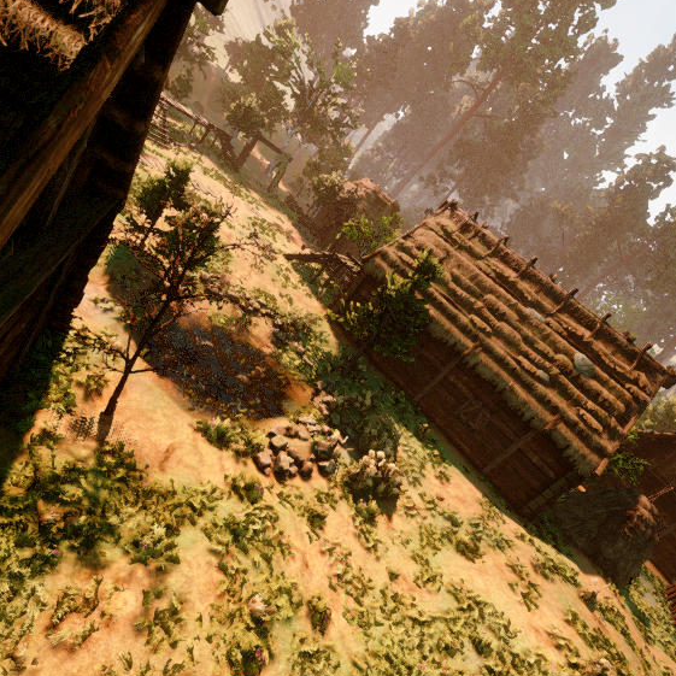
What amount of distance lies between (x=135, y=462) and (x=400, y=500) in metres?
8.25

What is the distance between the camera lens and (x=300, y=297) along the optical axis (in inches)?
764

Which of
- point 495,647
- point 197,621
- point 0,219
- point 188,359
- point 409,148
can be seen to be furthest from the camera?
point 409,148

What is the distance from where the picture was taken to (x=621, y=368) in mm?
16461

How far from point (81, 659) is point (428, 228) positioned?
19096 mm

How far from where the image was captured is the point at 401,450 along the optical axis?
1471 centimetres

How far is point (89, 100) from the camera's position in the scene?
2584 mm

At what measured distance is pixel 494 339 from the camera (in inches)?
654

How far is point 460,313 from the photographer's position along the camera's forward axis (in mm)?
16936

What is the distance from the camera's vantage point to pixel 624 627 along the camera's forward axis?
11.9 meters

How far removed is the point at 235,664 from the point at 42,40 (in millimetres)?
7908

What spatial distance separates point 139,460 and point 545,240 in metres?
76.6

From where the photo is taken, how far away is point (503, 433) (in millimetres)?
16072

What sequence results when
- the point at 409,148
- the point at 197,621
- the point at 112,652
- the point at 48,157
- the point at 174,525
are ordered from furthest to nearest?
the point at 409,148
the point at 174,525
the point at 197,621
the point at 112,652
the point at 48,157

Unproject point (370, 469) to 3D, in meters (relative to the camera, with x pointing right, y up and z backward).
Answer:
(0.96, -3.92, -11.62)

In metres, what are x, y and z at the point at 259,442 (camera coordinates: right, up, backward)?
(-2.10, -2.79, -10.29)

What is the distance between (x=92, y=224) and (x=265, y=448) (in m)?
6.85

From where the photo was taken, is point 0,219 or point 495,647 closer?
point 0,219

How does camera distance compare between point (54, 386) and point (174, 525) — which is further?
point (54, 386)

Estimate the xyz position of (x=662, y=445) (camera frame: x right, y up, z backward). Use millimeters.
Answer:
(20103, -6637, -24618)

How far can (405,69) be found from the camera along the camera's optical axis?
67279mm

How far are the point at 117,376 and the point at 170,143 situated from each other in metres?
21.5
